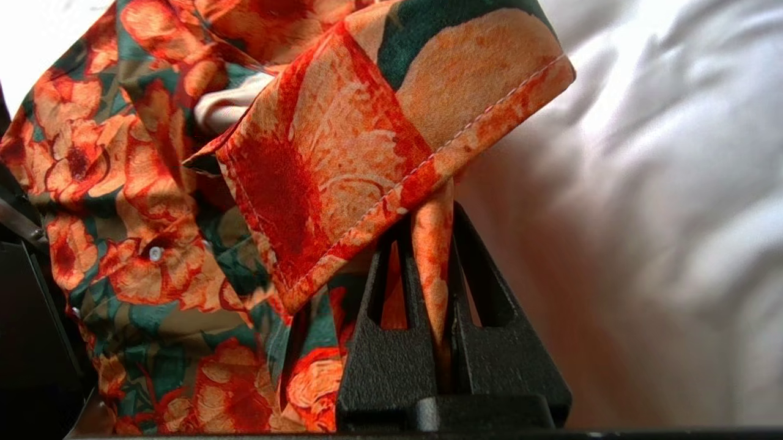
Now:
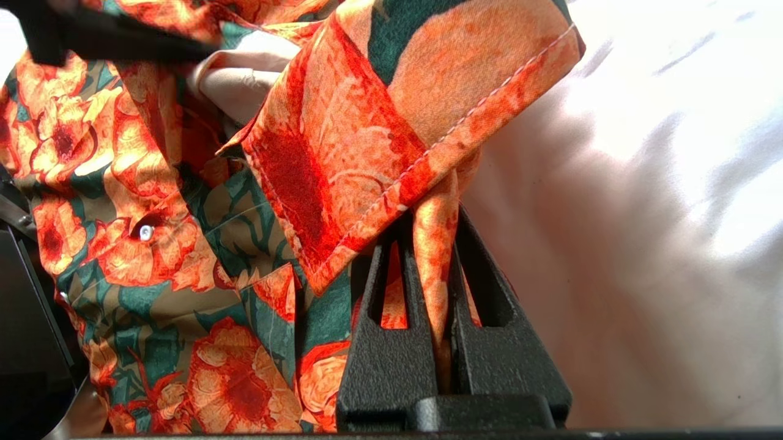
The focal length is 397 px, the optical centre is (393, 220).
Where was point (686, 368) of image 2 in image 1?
[650, 401]
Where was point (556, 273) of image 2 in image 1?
[537, 308]
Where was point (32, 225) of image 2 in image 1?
[44, 239]
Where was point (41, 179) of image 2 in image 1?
[56, 198]
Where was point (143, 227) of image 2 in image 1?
[153, 248]
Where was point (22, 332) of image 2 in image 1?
[35, 344]
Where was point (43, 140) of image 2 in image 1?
[57, 160]
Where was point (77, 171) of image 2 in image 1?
[90, 192]
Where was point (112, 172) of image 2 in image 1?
[125, 195]
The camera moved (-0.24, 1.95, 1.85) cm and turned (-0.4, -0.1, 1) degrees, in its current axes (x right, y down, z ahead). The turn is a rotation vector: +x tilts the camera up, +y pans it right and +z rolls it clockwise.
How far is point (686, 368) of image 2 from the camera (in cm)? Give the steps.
Same point in image 1: (650, 401)
Lens distortion: small
Corrected for the turn = (650, 401) rotated by (0.4, 0.1, -1) degrees = (653, 393)
Parallax in x = 653 - 686 = -33 px
Pixels from centre = 653 - 393 = 260 px
Depth = (focal length * move right - pixels from centre * move ahead) / parallax = (397 * (-0.24) - 260 * 1.85) / (-33) = (-95.28 - 481) / (-33) = -576.28 / (-33) = 17.5 cm
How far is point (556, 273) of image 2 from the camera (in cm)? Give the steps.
Same point in image 1: (537, 308)
Lens distortion: small
Corrected for the turn = (537, 308) rotated by (0.4, 0.1, -1) degrees = (539, 303)
Parallax in y = 303 - 273 = 30 px
Pixels from centre = 303 - 220 = 83 px
Depth = (focal length * move down - pixels from centre * move ahead) / parallax = (397 * 1.95 - 83 * 1.85) / 30 = (774.15 - 153.55) / 30 = 620.6 / 30 = 20.7 cm
